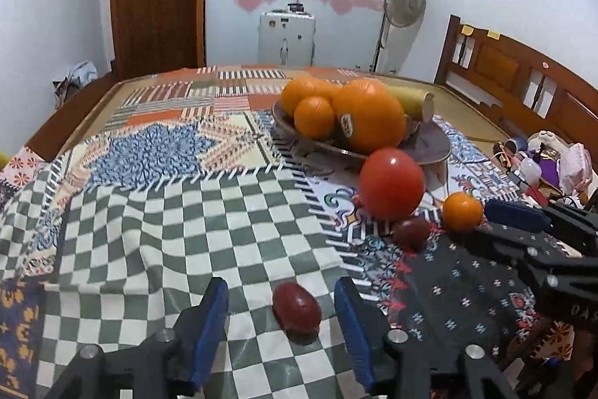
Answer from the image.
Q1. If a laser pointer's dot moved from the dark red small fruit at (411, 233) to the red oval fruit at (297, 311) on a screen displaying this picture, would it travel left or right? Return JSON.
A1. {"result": "left"}

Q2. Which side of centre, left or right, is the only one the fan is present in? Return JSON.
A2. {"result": "right"}

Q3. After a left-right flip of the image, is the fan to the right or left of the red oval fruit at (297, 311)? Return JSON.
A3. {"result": "left"}

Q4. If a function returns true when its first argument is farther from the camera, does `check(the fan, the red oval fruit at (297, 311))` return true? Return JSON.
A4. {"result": "yes"}

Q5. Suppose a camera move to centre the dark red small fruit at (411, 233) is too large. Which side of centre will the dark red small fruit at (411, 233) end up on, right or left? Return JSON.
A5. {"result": "left"}

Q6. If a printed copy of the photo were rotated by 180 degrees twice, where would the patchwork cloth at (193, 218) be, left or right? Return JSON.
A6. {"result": "left"}

